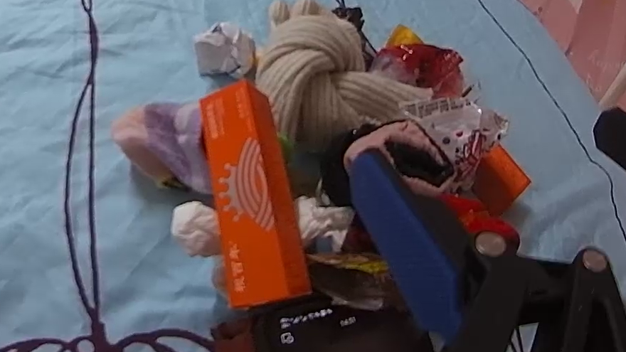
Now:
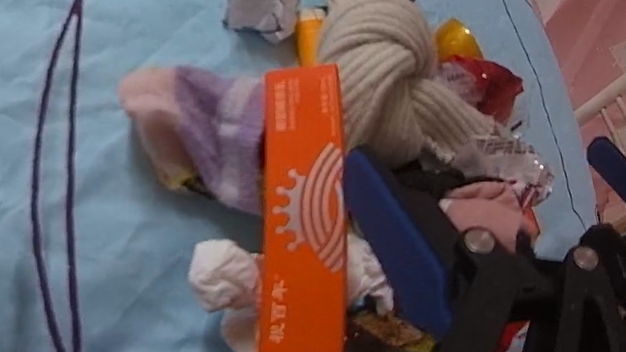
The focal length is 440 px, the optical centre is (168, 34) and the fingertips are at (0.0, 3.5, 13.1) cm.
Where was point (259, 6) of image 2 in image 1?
[218, 53]
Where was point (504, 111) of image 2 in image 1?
[449, 81]
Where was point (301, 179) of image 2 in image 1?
[234, 169]
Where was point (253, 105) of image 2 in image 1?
[194, 121]
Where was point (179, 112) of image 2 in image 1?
[148, 135]
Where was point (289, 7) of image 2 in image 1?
[243, 49]
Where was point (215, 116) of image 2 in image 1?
[175, 132]
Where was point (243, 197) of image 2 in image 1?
[207, 184]
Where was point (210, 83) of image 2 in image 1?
[170, 110]
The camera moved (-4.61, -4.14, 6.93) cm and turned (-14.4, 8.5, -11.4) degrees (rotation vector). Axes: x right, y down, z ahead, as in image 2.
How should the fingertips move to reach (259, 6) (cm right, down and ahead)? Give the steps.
Same point in image 1: (218, 53)
Lens distortion: small
Corrected for the turn = (218, 53) rotated by (14.4, -8.5, 11.4) degrees = (159, -55)
Shift in x = 159 - 259 = -100 px
Pixels from centre = 159 - 168 = -9 px
Depth = (focal length · move right - pixels from centre · move ahead) / shift = (440 · (-4.61) - (-9) · 6.93) / (-100) = (-2028.4 - (-62.37)) / (-100) = -1966.03 / (-100) = 19.7 cm
Right of the camera = (x - centre x) · depth / focal length = (259 - 168) · 19.7 / 440 = 4.1 cm
Down from the camera = (y - centre y) · depth / focal length = (6 - 34) · 19.7 / 440 = -1.3 cm
Offset = (right, down, depth) - fingertips = (4.1, -1.3, 19.7) - (0.0, 3.5, 13.1) = (4.1, -4.8, 6.6) cm
Between the fingers? no
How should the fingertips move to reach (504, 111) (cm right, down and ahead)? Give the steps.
Same point in image 1: (449, 81)
Lens distortion: too large to triangulate
Estimated depth ≈ 17.3 cm
Right of the camera ≈ 17.1 cm
Down from the camera ≈ 3.9 cm
Offset = (right, down, depth) - fingertips = (17.1, 3.9, 17.3) - (0.0, 3.5, 13.1) = (17.1, 0.4, 4.2) cm
Between the fingers? no
